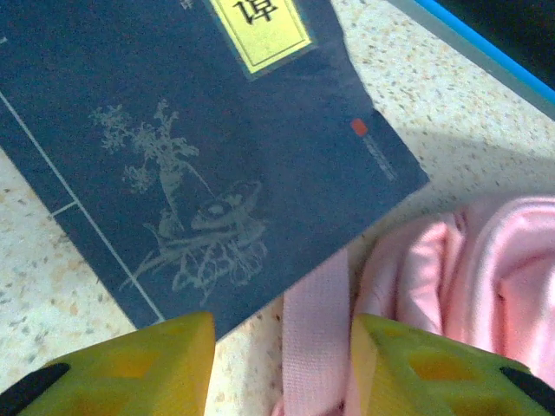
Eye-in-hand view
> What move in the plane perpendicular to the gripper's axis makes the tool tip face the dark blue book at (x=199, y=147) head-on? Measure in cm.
Left: 3.2cm, up: 3.5cm.
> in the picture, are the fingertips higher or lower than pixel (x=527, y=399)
Higher.
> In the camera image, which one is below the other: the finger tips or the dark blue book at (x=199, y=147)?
The finger tips.
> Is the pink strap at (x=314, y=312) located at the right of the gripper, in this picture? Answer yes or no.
Yes.
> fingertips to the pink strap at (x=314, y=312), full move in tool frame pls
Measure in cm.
Right: 1.3cm, down: 2.4cm, forward: 3.2cm.
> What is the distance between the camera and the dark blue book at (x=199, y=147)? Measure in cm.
12.7cm.
